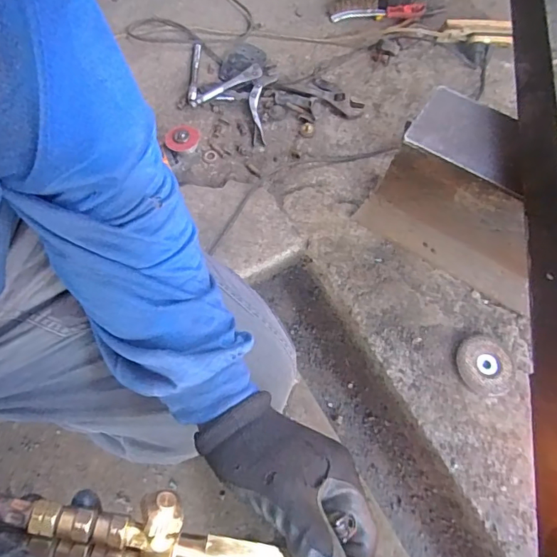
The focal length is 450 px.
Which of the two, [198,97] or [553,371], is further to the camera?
[198,97]

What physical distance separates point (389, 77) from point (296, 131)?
28.4 centimetres

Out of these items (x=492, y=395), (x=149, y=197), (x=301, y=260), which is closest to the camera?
(x=149, y=197)

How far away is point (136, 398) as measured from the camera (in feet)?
1.37

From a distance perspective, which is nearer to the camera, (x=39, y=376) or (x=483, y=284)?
(x=39, y=376)

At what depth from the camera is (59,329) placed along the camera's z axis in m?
0.38

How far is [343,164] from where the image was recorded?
87.9 cm

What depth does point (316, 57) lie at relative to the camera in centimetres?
101.7

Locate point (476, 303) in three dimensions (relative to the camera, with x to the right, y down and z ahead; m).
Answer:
(0.338, 0.038, 0.773)

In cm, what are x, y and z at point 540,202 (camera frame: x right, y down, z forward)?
(32.0, -9.5, 53.8)

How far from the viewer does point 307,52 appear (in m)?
1.02

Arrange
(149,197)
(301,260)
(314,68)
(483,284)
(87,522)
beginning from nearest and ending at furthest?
(87,522)
(149,197)
(483,284)
(301,260)
(314,68)

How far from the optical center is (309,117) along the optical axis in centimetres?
90.2

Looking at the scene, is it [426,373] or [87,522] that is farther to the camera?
[426,373]

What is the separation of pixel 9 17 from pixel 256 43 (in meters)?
0.93

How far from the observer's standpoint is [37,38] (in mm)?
219

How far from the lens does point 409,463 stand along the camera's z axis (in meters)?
0.78

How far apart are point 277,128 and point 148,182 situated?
2.075 ft

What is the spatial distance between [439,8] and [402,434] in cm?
102.1

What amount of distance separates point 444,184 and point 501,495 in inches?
17.74

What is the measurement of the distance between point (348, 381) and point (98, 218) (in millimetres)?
603

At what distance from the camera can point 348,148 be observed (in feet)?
2.93

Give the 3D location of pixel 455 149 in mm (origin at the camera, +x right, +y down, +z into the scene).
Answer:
(236, -175, 581)
